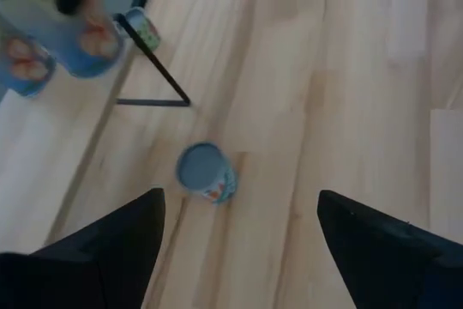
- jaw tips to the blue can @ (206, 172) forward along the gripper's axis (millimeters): 208
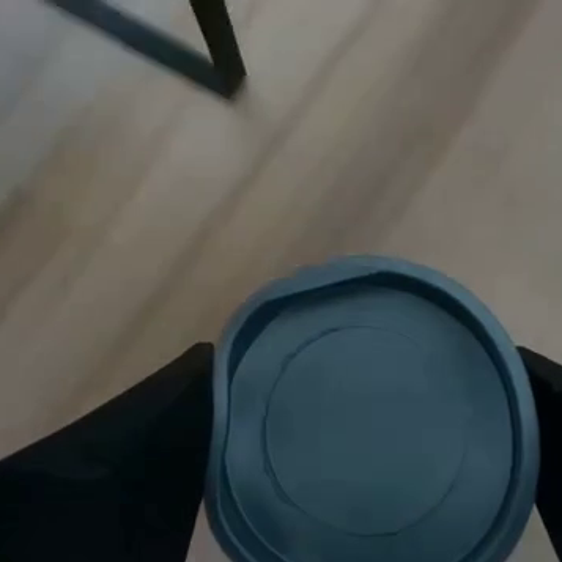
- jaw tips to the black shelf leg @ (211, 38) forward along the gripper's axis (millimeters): 74
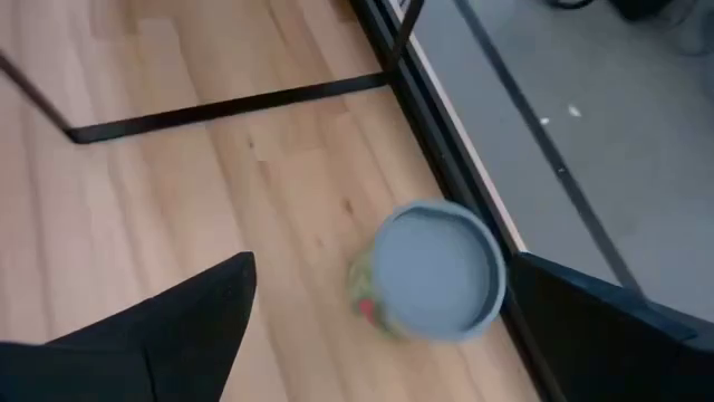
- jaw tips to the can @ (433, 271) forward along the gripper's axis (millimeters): 61
